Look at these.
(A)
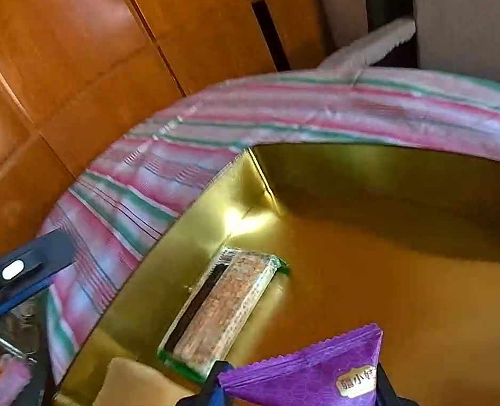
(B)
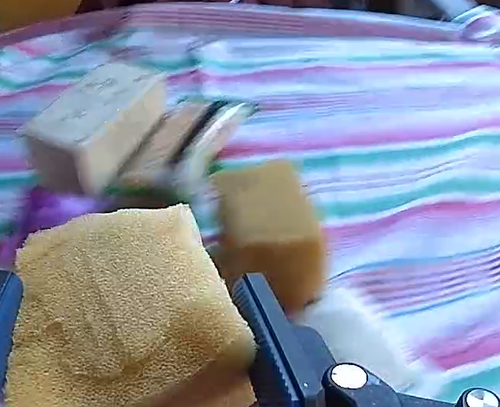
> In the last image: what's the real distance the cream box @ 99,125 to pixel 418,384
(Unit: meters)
0.224
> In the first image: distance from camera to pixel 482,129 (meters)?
0.268
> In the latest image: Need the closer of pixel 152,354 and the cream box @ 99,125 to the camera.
pixel 152,354
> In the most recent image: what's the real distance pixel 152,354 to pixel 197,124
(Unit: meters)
0.235
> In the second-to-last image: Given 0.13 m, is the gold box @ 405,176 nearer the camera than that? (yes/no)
No.
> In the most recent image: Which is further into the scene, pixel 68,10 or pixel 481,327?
pixel 68,10
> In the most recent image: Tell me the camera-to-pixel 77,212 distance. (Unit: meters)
0.247
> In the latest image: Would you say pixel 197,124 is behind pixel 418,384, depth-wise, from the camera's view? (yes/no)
Yes.
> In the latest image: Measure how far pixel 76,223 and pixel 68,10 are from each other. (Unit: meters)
0.877
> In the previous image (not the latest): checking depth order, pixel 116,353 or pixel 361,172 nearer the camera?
pixel 116,353
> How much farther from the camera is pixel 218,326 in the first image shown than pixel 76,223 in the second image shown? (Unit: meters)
0.072
